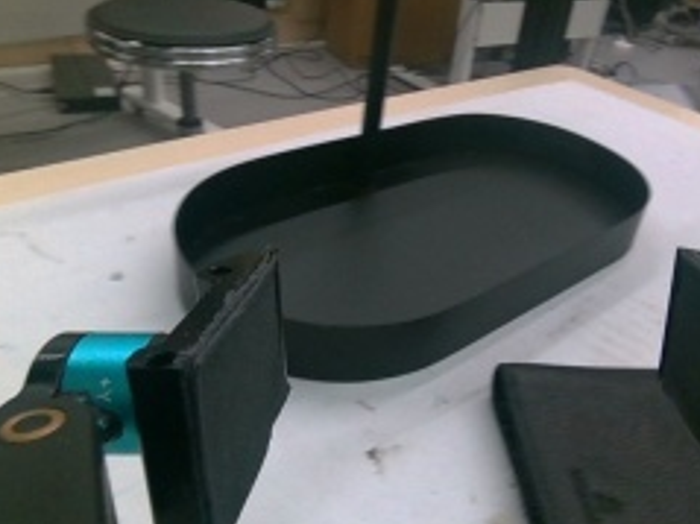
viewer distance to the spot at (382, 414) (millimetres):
248
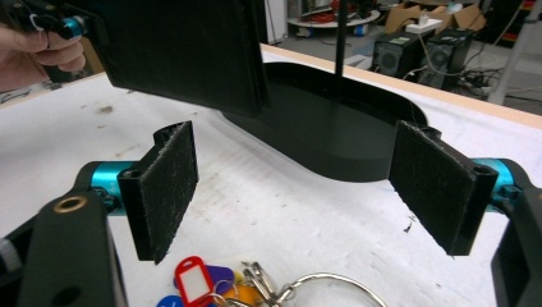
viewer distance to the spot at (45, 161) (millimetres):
341
